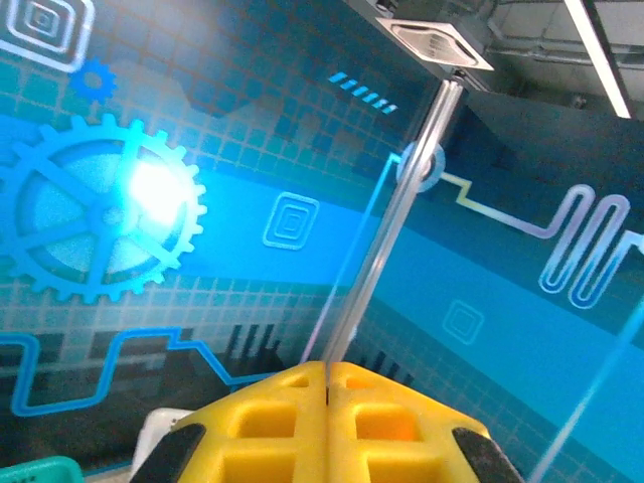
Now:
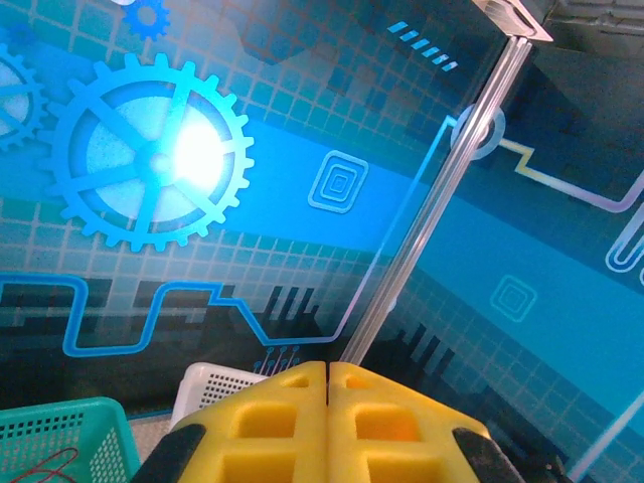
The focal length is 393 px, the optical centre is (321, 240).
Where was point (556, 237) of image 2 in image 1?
[496, 263]
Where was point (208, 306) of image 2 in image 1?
[168, 351]
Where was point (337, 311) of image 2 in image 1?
[299, 344]
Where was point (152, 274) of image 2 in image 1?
[107, 324]
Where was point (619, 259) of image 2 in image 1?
[550, 281]
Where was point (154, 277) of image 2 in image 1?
[109, 327]
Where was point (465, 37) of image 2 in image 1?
[401, 83]
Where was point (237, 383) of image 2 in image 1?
hidden
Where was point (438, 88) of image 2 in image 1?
[380, 128]
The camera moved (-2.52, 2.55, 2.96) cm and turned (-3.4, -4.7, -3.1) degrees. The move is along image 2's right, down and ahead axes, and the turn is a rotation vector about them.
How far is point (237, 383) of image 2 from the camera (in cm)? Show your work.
Same point in image 1: hidden, so can't triangulate
Depth ~ 80.5 cm
